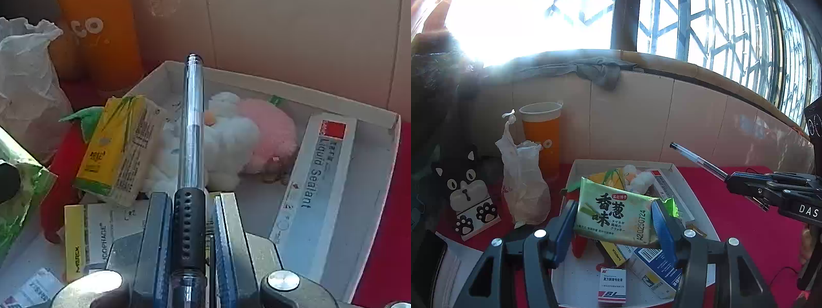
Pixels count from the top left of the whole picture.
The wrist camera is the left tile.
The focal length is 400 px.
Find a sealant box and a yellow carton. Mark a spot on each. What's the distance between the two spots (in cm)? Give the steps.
Sealant box: pixel (315, 179), depth ≈ 28.7 cm
Yellow carton: pixel (121, 150), depth ≈ 25.6 cm
Offset in the image plane ≈ 14.1 cm
Depth offset = 28.7 - 25.6 = 3.1 cm
Total distance = sqrt(offset in the image plane^2 + depth offset^2) = sqrt(14.1^2 + 3.1^2) = 14.4 cm
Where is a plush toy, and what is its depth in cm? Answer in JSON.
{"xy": [240, 134], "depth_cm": 27.7}
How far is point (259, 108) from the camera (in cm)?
33.9
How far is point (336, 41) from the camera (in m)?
0.358
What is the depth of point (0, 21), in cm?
35.0
